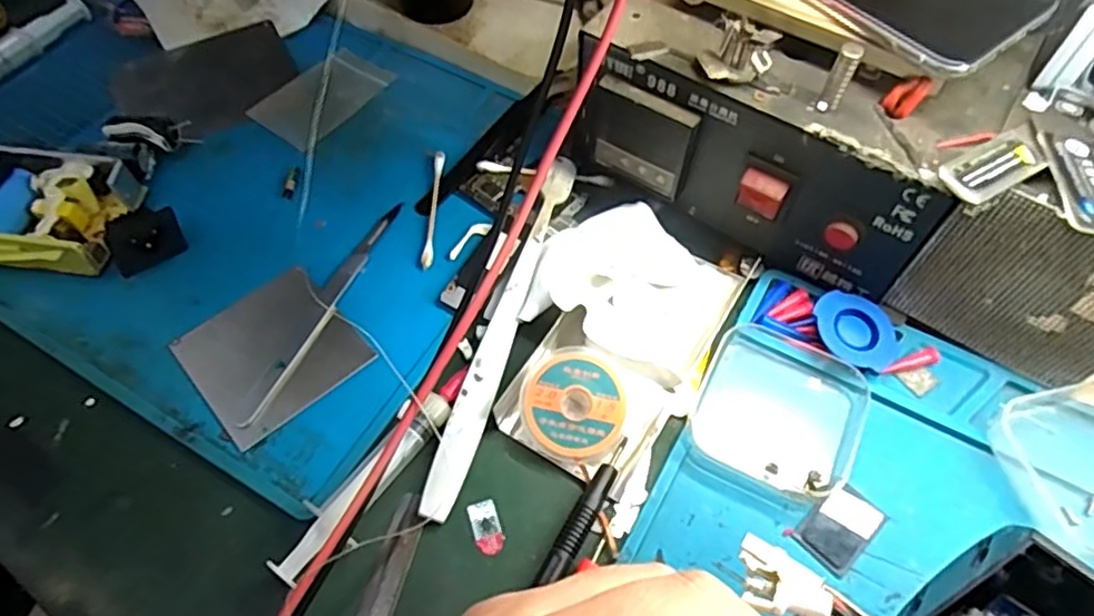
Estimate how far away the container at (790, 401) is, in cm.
28.4
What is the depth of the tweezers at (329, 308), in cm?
31.2
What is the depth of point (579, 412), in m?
0.28
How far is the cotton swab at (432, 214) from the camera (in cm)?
34.1
